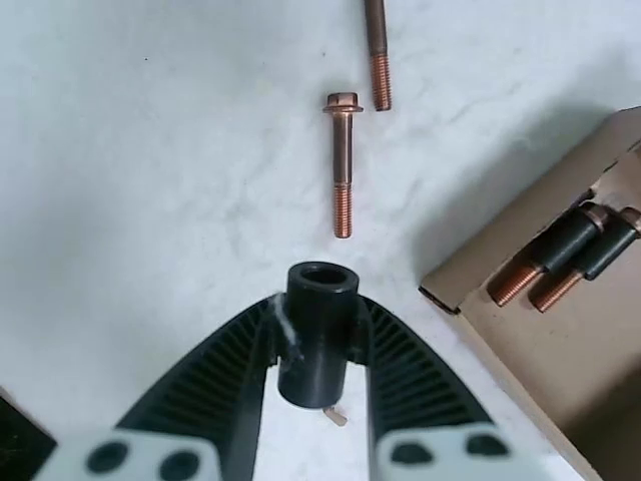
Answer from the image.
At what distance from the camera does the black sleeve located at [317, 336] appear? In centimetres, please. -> 12.4 centimetres
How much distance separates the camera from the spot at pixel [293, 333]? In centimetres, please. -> 12.6 centimetres
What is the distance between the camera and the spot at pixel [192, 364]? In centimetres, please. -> 10.3 centimetres
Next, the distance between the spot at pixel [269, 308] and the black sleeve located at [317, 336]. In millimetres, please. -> 17 millimetres
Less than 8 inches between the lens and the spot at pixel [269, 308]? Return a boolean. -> true
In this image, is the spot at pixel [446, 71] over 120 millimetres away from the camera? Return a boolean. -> true
